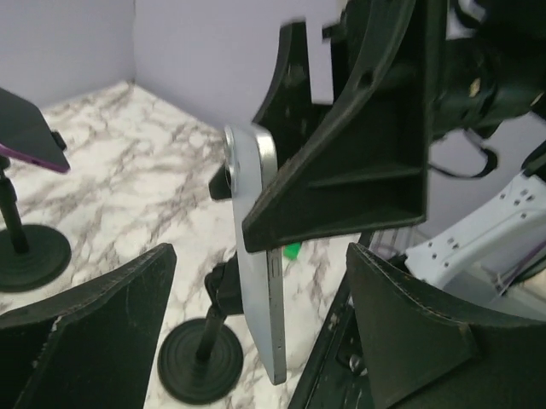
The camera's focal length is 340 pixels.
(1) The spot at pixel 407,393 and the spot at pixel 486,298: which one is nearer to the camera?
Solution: the spot at pixel 407,393
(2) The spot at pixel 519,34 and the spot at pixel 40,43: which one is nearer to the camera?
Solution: the spot at pixel 519,34
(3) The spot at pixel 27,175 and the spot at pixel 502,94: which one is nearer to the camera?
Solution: the spot at pixel 502,94
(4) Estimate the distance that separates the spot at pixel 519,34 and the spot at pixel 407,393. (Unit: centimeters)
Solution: 19.1 cm
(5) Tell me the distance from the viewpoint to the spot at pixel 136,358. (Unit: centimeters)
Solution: 10.5 cm
